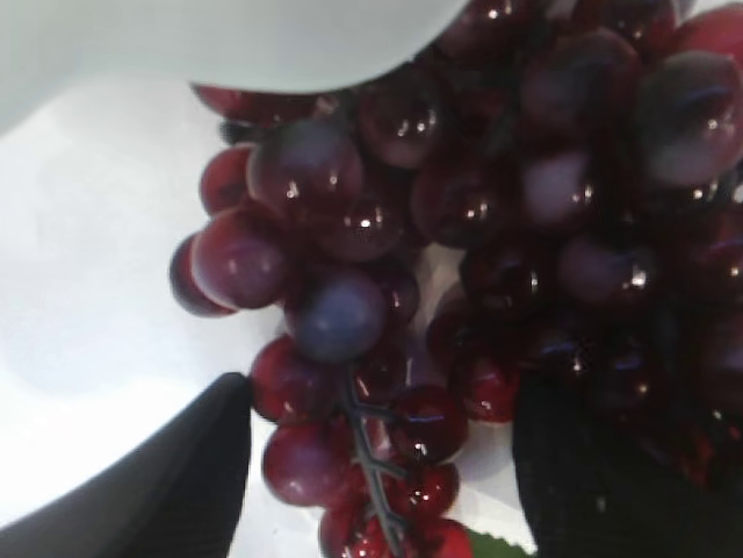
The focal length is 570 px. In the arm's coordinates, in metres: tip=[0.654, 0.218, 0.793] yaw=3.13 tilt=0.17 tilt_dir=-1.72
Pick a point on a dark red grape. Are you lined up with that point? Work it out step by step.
Dark red grape: at (244, 266)
Spot straight below the gripper: (382, 410)
Error right in the picture ~ -0.023 m
Error up in the picture ~ 0.035 m
Picture right, in the arm's axes = (cos(yaw), sin(yaw)) = (cos(3.13), sin(3.13)) = (-1.000, 0.012)
Picture up, in the arm's axes = (-sin(yaw), cos(yaw)) = (-0.012, -1.000)
Move = error right * picture right + error up * picture up = -0.023 * (-1.000, 0.012) + 0.035 * (-0.012, -1.000) = (0.023, -0.035) m
New position = tip + move = (0.654, 0.218) + (0.023, -0.035) = (0.677, 0.183) m
Distance to move = sqrt(0.023**2 + (-0.035)**2) = 0.042 m
Lined up (within 0.02 m)? 0.042 >= 0.02, so no
